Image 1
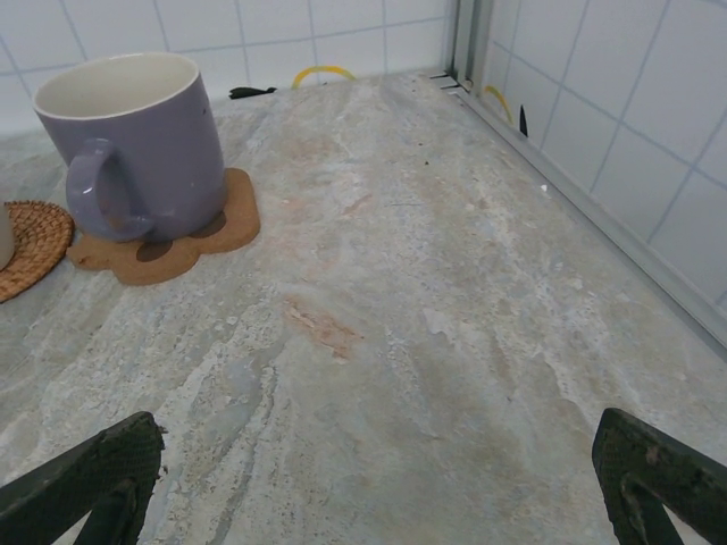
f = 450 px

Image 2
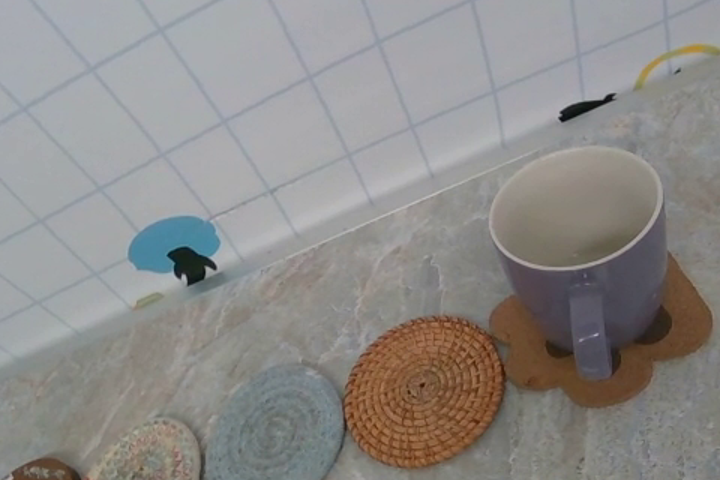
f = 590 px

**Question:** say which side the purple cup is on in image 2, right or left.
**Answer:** right

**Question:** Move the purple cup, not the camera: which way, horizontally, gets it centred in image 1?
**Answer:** right

